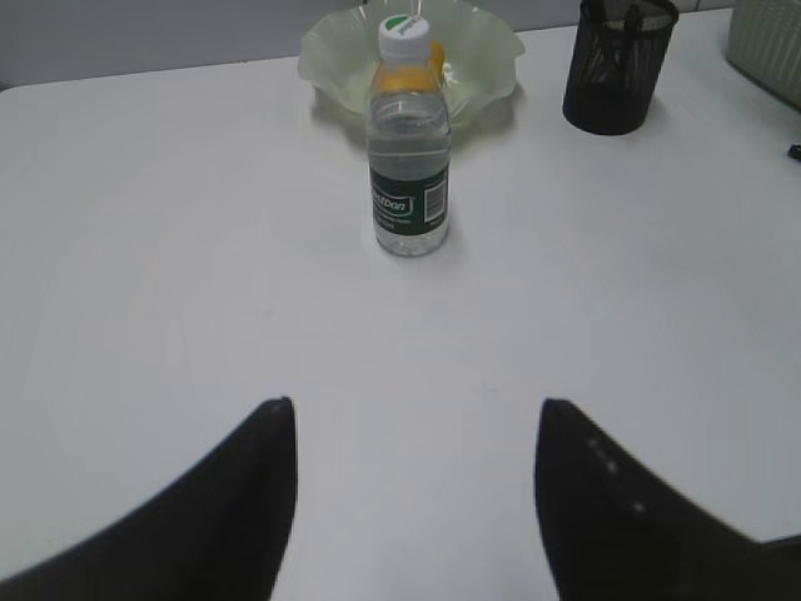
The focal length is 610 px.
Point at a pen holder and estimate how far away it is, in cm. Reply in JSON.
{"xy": [623, 34], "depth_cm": 51.1}
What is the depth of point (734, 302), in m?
0.443
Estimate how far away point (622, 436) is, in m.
0.376
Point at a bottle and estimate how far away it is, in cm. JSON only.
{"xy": [407, 115], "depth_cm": 39.4}
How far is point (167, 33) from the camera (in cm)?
63.9
